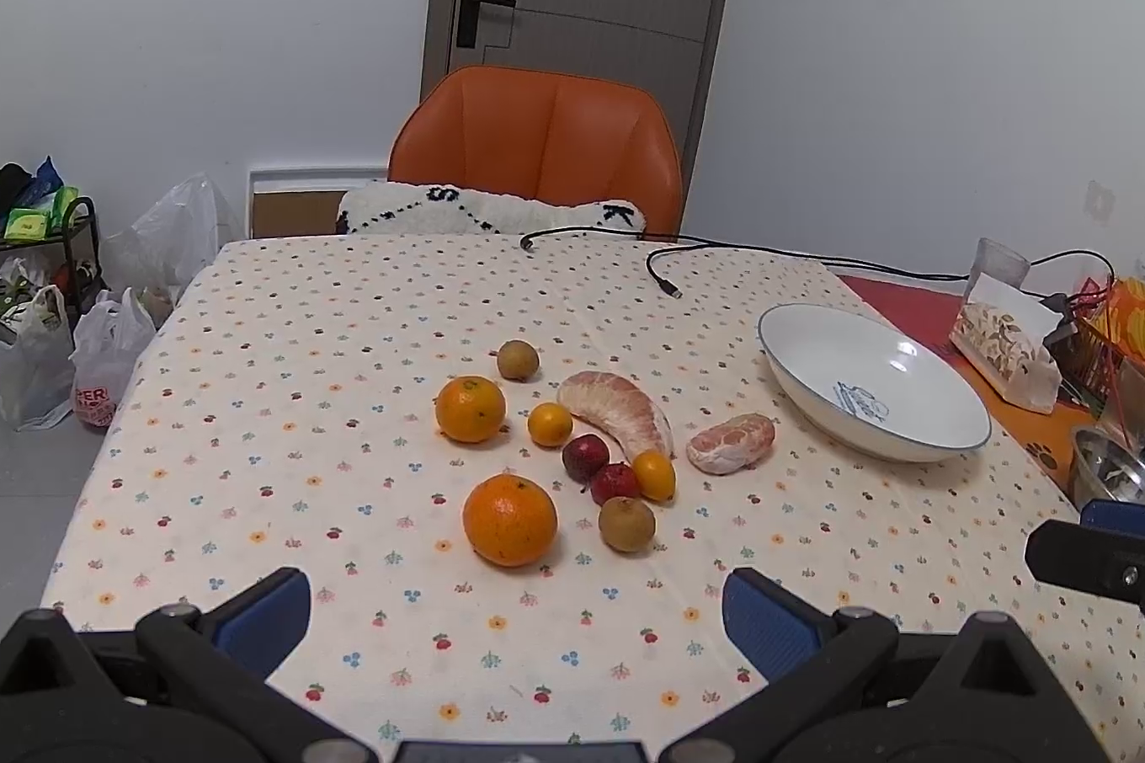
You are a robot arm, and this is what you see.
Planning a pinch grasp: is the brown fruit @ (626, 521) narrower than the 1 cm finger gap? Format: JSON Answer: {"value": false}
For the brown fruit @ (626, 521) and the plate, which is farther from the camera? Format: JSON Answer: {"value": "plate"}
